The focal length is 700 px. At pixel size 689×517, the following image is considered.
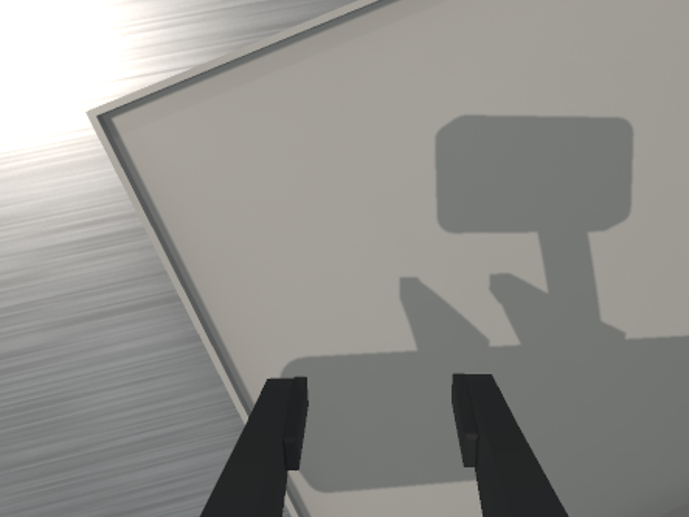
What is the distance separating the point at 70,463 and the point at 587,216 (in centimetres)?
18.8

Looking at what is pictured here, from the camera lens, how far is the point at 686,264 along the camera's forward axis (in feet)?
0.78

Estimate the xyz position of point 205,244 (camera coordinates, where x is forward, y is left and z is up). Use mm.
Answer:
(216, 42, 4)

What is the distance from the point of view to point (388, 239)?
0.22 metres

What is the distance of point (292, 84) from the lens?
0.21 meters

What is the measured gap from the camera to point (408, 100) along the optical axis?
214mm

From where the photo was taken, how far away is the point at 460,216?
22.4cm

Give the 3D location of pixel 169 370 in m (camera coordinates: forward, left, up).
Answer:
(0.226, 0.056, -0.036)

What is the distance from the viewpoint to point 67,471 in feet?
0.75

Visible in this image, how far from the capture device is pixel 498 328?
234 millimetres

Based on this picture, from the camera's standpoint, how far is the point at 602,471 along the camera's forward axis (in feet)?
0.82

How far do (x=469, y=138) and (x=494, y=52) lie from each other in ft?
0.09

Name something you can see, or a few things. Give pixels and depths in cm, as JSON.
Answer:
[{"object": "tray", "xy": [519, 236], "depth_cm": 22.8}]
